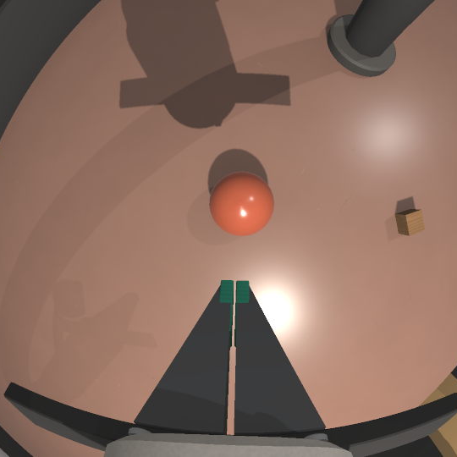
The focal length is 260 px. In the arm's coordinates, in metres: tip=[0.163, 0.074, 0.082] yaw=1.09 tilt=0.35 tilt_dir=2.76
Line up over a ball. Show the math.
Ball: at (241, 203)
Going straight down, the gripper lands at: (244, 237)
Offset right in the picture ~ -0.001 m
Offset up in the picture ~ 0.037 m
Picture right, in the arm's axes = (cos(yaw), sin(yaw)) = (cos(1.09), sin(1.09)) = (0.462, 0.887)
Picture up, in the arm's axes = (-sin(yaw), cos(yaw)) = (-0.887, 0.462)
Move = offset right * picture right + offset up * picture up = -0.001 * (0.462, 0.887) + 0.037 * (-0.887, 0.462) = (-0.033, 0.016) m
Target = tip + move = (0.163, 0.074) + (-0.033, 0.016) = (0.130, 0.090) m
Distance to move = sqrt((-0.033)**2 + 0.016**2) = 0.037 m
Lined up before moving (within 0.02 m)? 0.037 >= 0.02, so no
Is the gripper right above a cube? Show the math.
Cube: at (410, 222)
Going straight down, the gripper lands at: (244, 237)
Offset right in the picture ~ 0.185 m
Offset up in the picture ~ 0.023 m
Picture right, in the arm's axes = (cos(yaw), sin(yaw)) = (cos(1.09), sin(1.09)) = (0.462, 0.887)
Picture up, in the arm's axes = (-sin(yaw), cos(yaw)) = (-0.887, 0.462)
Move = offset right * picture right + offset up * picture up = 0.185 * (0.462, 0.887) + 0.023 * (-0.887, 0.462) = (0.065, 0.175) m
Target = tip + move = (0.163, 0.074) + (0.065, 0.175) = (0.228, 0.249) m
Distance to move = sqrt(0.065**2 + 0.175**2) = 0.187 m
Lined up (within 0.02 m)? 0.187 >= 0.02, so no
